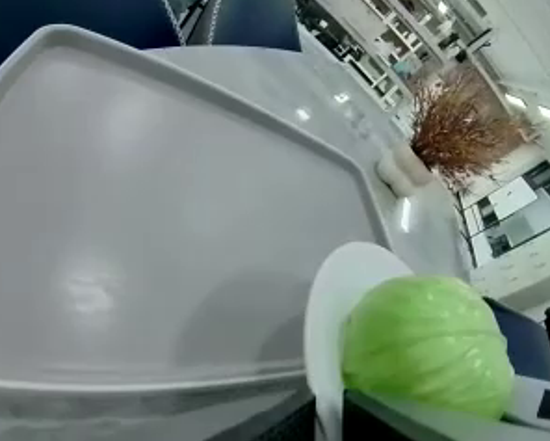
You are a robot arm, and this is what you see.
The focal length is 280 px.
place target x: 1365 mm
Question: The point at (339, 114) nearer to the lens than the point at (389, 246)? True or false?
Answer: false

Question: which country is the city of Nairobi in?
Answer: Nairobi is in Kenya.

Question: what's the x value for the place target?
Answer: 1365 mm

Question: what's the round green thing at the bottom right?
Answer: A cabbage

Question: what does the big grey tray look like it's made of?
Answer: Smooth plastic

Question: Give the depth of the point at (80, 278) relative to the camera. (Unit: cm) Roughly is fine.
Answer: 14 cm

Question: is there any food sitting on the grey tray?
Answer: No, the grey tray is empty.

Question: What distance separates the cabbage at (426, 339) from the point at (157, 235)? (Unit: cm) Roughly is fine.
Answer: 17 cm

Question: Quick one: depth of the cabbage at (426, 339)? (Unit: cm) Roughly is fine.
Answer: 10 cm

